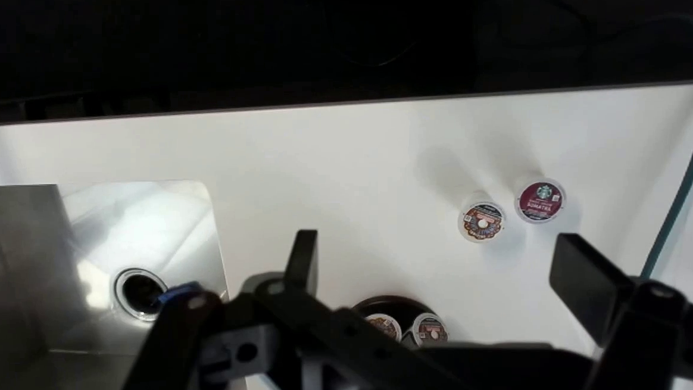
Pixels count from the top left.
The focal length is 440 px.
distance from the surface at (64, 141) to the surface at (88, 257) is roughly 13.4in
The camera sees the surface at (412, 238) at a depth of 20.6in.
Measured from the camera, the closer of the surface at (65, 142) and the surface at (88, 257) is the surface at (65, 142).
The surface at (592, 99) sits 17.3in from the camera.
From the lens, the surface at (364, 320) is about 3.7in away.
